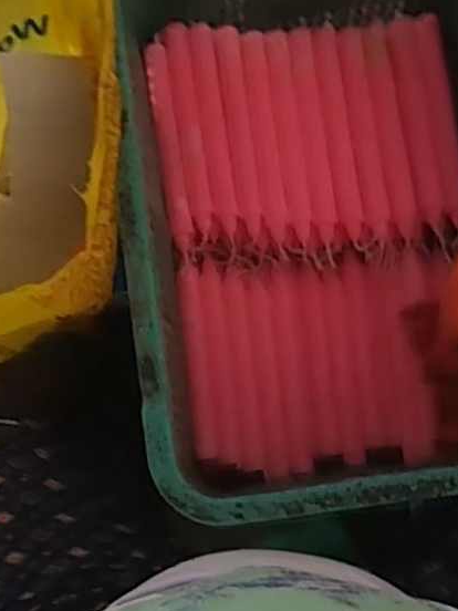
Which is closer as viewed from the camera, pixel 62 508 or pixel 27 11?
pixel 62 508

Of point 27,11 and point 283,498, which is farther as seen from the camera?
point 27,11

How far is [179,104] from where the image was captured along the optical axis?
0.707m

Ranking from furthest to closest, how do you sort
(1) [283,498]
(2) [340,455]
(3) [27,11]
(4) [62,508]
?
(2) [340,455] > (3) [27,11] > (4) [62,508] > (1) [283,498]

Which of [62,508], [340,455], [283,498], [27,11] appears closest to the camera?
[283,498]

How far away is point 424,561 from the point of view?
17.57 inches

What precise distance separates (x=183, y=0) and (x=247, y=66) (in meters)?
0.089

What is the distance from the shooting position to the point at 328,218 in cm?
67.1

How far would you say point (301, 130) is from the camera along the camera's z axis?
0.692 metres

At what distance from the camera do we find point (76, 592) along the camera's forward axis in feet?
1.414

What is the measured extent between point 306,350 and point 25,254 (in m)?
0.284

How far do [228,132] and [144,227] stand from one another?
0.217 meters

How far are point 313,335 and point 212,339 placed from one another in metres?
0.103

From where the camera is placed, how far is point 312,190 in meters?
0.676

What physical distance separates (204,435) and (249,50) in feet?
1.235

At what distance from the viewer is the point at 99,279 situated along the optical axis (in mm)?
516

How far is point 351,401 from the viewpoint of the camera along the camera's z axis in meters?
0.681

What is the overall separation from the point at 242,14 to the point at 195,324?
32.0cm

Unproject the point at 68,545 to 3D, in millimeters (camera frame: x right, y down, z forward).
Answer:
(-124, 183, 478)

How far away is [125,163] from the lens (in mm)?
523

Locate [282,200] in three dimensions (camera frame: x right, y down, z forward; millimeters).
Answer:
(51, -91, 672)

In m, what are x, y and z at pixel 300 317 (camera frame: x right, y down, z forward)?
(0.072, 0.018, 0.692)
